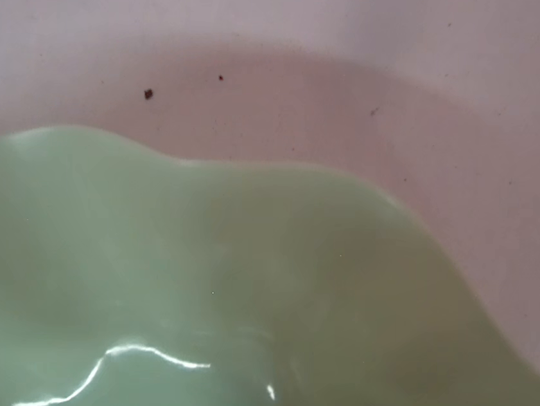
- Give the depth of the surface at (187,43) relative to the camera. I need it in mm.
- ~162 millimetres.
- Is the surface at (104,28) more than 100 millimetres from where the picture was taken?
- Yes.
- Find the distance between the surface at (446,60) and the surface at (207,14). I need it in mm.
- ~88 millimetres.
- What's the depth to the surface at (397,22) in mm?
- ~166 millimetres.
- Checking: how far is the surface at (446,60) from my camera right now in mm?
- ~164 millimetres.
